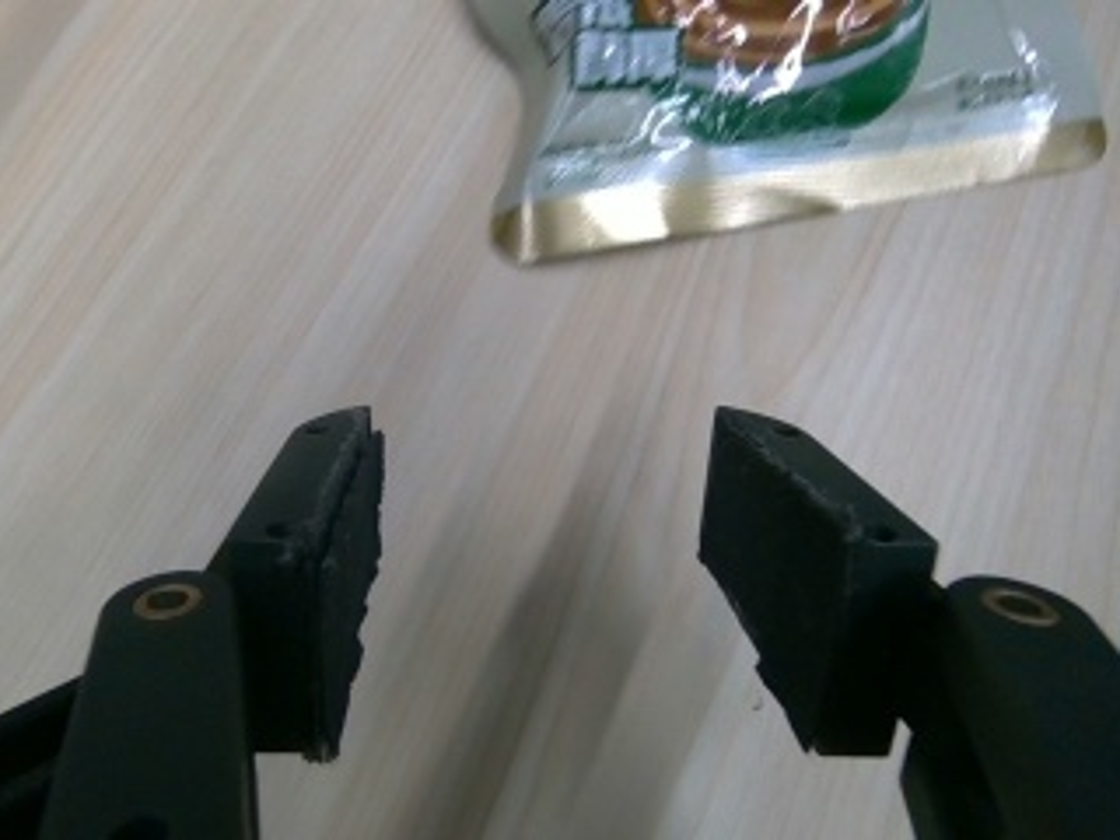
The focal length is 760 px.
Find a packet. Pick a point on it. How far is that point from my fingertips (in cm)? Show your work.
Where the fingertips would meet: at (545, 463), depth ≈ 11.2 cm
Packet: at (726, 113), depth ≈ 14.3 cm
Forward = object depth − fingertip depth = 14.3 − 11.2 = 3.1 cm
Right of the fingertips ≈ 3.7 cm
Down from the fingertips ≈ -6.4 cm
Straight-line distance = √(forward² + right² + down²) = √(3.1² + 3.7² + (-6.4)²) = 8.0 cm
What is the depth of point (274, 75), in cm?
15.8
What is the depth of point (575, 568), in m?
0.127
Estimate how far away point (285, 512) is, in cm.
7.3
